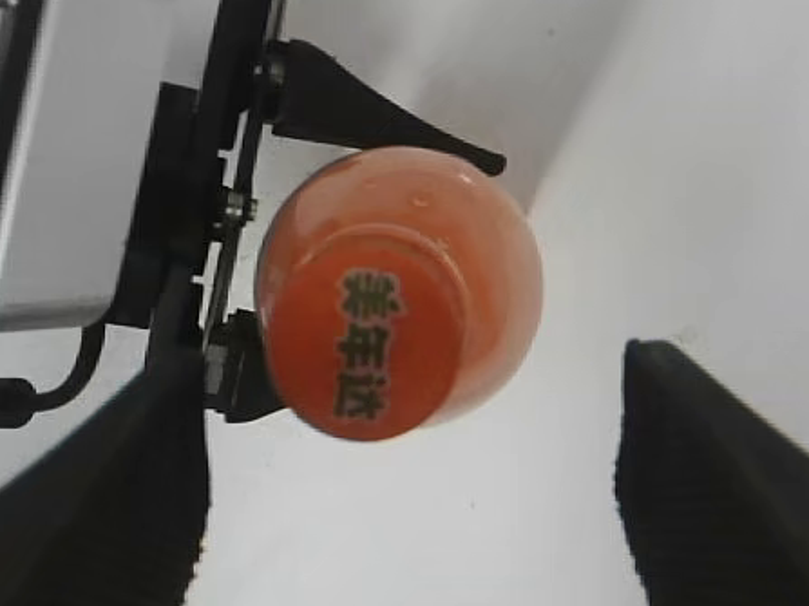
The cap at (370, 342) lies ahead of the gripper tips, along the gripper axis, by 0.019 meters.
